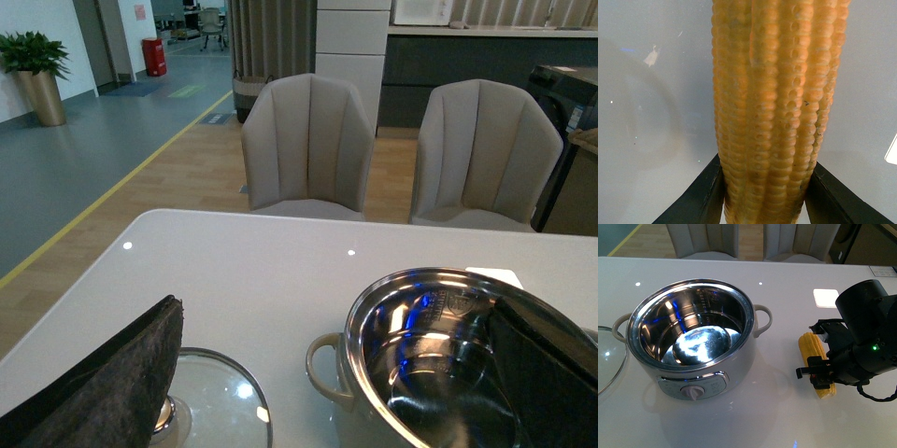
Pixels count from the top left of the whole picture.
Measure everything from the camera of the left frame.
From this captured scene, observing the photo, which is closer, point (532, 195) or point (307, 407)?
point (307, 407)

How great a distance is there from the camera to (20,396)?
1.517 feet

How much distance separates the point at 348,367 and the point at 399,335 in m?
0.123

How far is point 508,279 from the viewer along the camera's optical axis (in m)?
0.656

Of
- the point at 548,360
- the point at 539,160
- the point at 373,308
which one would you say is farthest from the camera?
the point at 539,160

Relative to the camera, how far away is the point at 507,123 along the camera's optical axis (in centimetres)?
127.3

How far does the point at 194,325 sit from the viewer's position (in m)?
0.561

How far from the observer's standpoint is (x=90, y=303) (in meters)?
0.609

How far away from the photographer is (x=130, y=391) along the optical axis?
75 millimetres

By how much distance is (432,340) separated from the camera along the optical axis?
43.6 cm

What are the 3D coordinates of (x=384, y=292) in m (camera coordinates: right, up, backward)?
(0.095, -0.069, -0.412)

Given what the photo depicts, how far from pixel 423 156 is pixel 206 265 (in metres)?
0.927

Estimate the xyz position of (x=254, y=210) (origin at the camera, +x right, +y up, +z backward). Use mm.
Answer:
(-171, 79, -1476)

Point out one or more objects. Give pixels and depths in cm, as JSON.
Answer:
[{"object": "lid", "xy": [225, 391], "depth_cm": 46.2}, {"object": "pot", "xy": [359, 328], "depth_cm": 37.0}]

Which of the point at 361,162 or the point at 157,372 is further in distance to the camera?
the point at 361,162

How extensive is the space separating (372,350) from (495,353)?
0.327m

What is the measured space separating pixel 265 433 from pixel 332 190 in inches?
46.16

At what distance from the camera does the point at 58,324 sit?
1.857ft
